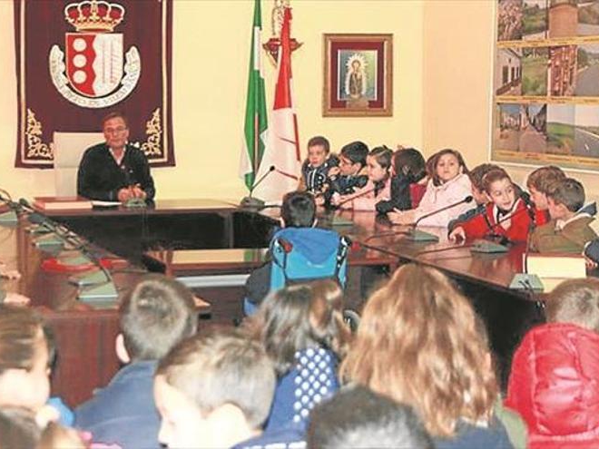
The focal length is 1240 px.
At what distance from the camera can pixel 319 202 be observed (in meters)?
8.53

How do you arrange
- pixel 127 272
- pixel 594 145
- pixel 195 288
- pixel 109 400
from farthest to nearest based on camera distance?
pixel 594 145
pixel 195 288
pixel 127 272
pixel 109 400

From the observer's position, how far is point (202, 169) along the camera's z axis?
10.4 meters

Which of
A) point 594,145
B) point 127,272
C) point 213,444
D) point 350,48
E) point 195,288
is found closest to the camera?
point 213,444

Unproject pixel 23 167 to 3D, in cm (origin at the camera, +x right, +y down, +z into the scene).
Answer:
(-220, -46, 989)

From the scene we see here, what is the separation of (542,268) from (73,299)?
202cm

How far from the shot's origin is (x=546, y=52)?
365 inches

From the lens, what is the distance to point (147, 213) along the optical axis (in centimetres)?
838

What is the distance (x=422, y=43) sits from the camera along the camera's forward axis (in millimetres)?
10919

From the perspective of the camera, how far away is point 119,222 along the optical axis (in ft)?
27.3

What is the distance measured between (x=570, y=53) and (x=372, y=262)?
11.3ft

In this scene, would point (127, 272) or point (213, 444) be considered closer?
point (213, 444)

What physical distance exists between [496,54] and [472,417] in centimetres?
760

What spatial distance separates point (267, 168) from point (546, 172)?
339cm

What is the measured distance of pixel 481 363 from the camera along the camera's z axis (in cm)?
268

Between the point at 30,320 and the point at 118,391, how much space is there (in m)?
0.37

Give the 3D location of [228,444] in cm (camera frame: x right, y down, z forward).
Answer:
(-13, 41, 233)

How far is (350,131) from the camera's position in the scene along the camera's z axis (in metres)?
10.7

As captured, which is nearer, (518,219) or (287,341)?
(287,341)

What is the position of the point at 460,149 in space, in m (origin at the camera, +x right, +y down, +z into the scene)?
(1.36, -0.64, 10.51)

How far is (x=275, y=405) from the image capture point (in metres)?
3.25

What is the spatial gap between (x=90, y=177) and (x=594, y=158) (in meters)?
3.57

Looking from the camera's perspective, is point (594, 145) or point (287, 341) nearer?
point (287, 341)
